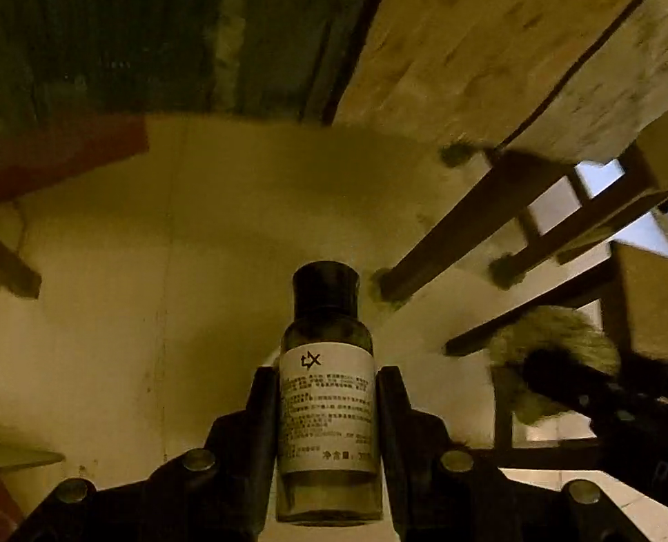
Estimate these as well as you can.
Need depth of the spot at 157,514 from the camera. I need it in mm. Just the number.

60

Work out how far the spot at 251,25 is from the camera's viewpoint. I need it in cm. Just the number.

18.4

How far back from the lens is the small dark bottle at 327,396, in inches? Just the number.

3.9

